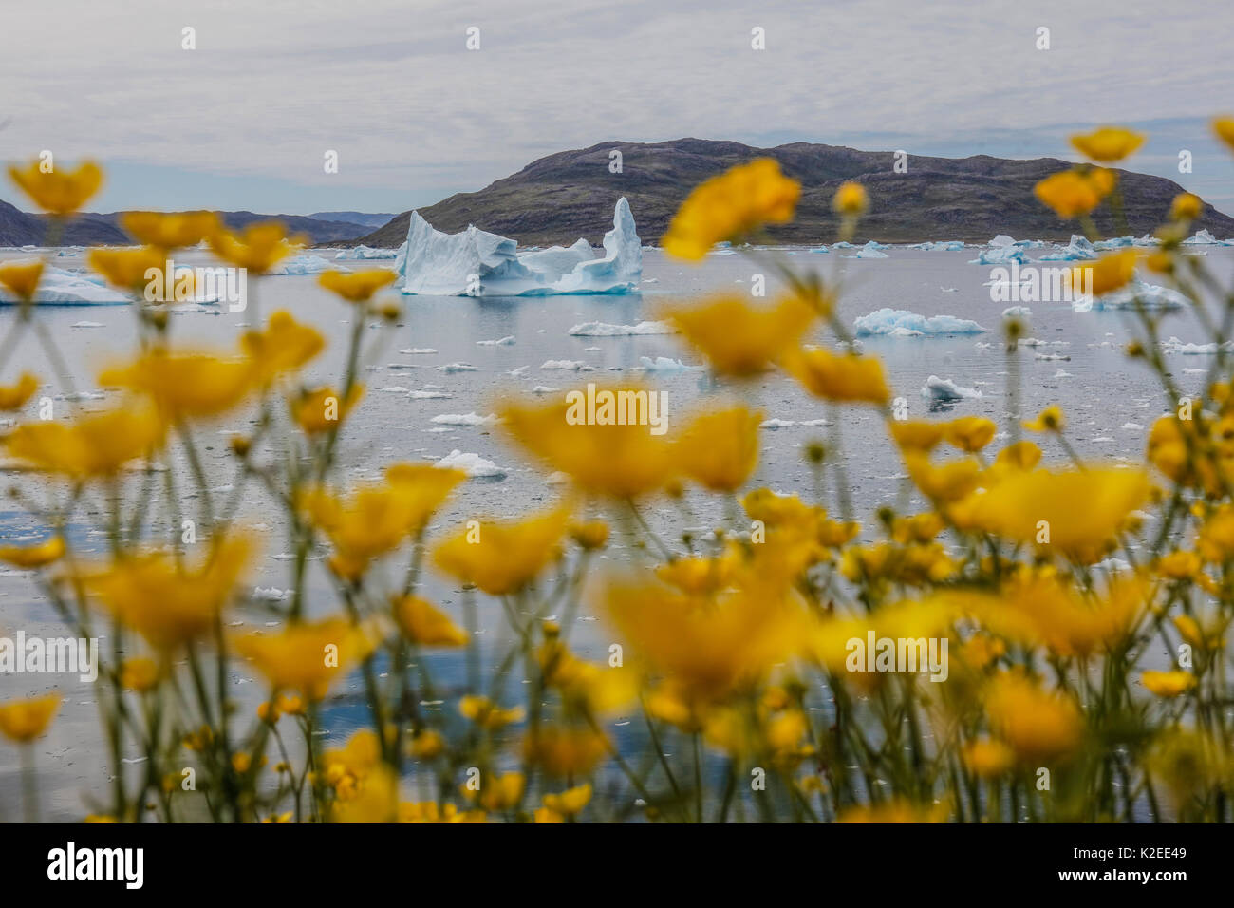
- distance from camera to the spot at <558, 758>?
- 251 mm
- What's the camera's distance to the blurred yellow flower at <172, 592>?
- 239 mm
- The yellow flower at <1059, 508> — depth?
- 240 mm
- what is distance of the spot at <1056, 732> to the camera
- 241 mm
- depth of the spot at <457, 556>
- 243 mm
